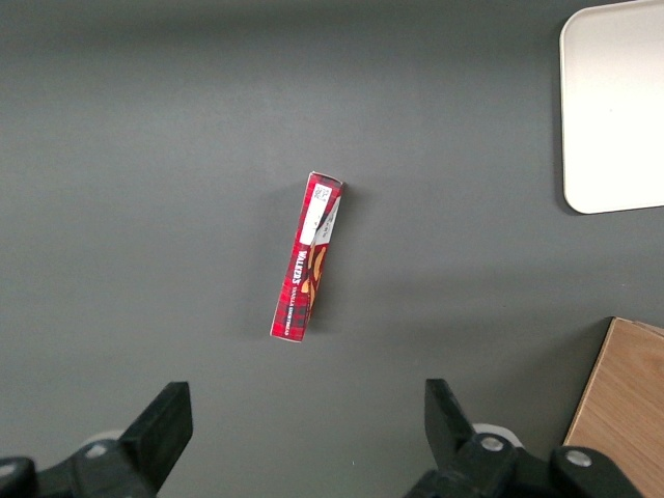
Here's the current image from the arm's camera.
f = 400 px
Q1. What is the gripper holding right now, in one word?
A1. Nothing

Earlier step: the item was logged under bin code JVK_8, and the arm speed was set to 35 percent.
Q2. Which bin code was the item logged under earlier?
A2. Bin code JVK_8

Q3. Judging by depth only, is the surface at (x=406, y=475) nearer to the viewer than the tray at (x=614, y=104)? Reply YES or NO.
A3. NO.

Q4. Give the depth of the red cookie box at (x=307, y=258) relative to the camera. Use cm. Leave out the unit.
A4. 50.1

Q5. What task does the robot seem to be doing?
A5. Probably picking up an item

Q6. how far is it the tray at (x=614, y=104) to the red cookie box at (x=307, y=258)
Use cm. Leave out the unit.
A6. 46.0

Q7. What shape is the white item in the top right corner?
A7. It looks like a rectangle with rounded corners.

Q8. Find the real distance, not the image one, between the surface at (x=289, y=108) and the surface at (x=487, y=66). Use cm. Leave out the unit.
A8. 27.2

